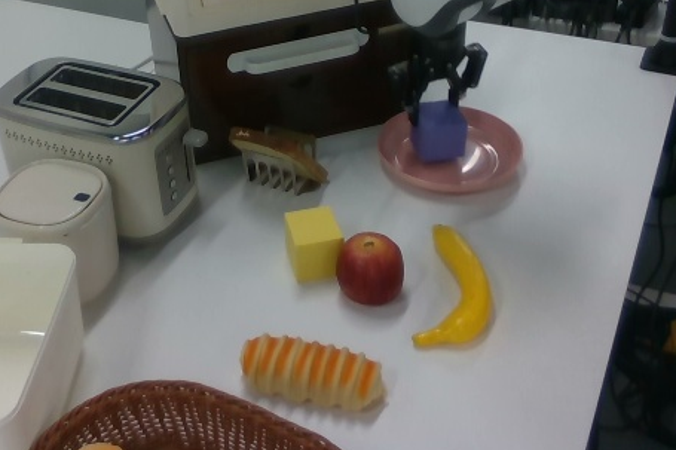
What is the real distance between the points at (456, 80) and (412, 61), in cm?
7.5
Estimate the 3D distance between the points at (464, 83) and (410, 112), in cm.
8.2
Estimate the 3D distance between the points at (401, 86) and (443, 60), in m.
0.065
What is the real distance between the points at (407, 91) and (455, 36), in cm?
12.1
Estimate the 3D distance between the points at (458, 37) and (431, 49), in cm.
3.7
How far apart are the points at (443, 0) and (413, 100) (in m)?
0.292
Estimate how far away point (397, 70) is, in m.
1.210
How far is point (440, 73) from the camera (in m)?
1.224
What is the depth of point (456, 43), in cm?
117.0
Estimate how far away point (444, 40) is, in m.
1.162
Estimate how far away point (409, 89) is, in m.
1.253
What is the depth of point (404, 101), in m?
1.236
